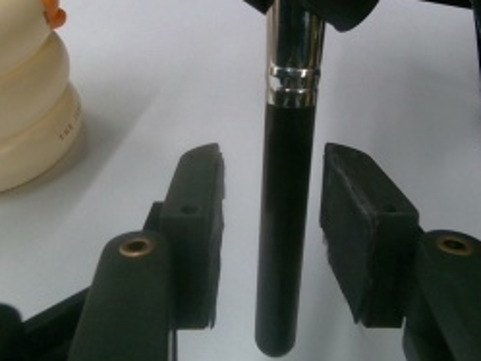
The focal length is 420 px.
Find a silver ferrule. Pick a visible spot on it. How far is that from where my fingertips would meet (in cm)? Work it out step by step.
Where the fingertips would meet: at (267, 180), depth ≈ 11.4 cm
Silver ferrule: at (296, 26), depth ≈ 8.9 cm
Forward = object depth - fingertip depth = 8.9 - 11.4 = -2.5 cm
Right of the fingertips ≈ 0.4 cm
Down from the fingertips ≈ -3.5 cm
Total distance = sqrt(forward^2 + right^2 + down^2) = sqrt((-2.5)^2 + 0.4^2 + (-3.5)^2) = 4.3 cm
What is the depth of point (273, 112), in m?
0.099
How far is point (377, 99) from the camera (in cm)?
29.9
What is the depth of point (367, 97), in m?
0.300
